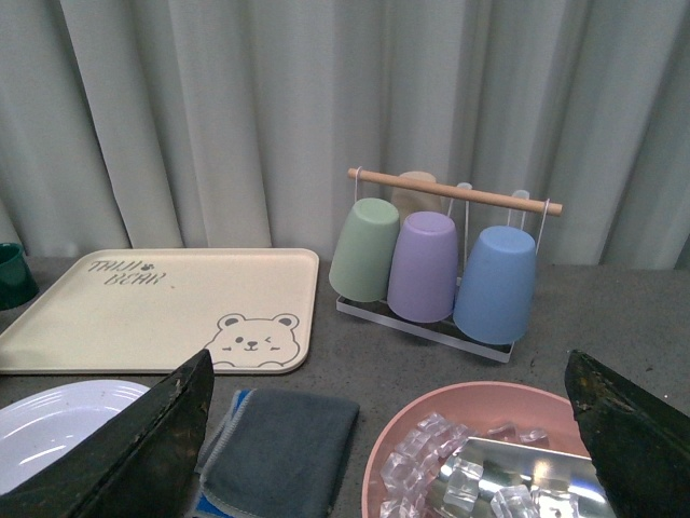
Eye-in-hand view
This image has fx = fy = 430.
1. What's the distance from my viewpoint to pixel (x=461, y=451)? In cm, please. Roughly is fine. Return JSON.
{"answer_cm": 30}
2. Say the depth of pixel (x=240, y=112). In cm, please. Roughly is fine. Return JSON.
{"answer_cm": 57}
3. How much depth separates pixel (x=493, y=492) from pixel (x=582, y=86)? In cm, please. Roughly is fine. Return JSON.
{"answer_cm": 32}
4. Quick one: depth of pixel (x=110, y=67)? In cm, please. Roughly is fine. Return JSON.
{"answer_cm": 53}
